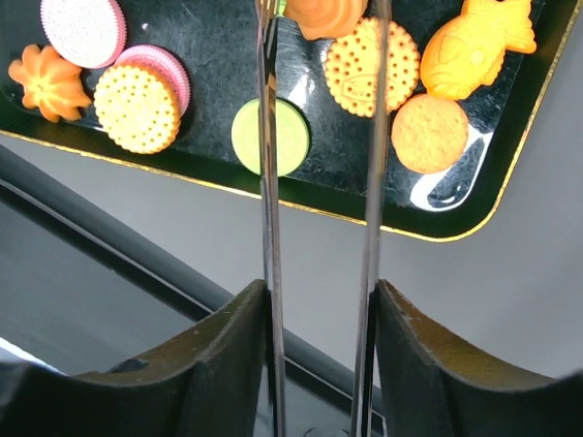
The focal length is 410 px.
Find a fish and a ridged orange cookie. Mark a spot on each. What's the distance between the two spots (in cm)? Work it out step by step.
Fish: at (474, 41), depth ≈ 19.1 cm
Ridged orange cookie: at (324, 6), depth ≈ 18.7 cm
Difference across the image ≈ 7.3 cm
Depth difference = 19.1 − 18.7 = 0.4 cm
Straight-line distance = √(difference across the image² + depth difference²) = √(7.3² + 0.4²) = 7.3 cm
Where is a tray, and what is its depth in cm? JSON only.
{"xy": [341, 192], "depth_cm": 24.5}
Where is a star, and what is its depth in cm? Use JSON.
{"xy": [47, 69], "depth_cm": 22.6}
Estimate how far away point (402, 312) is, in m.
0.107
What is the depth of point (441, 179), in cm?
23.6
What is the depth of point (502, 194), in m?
0.216
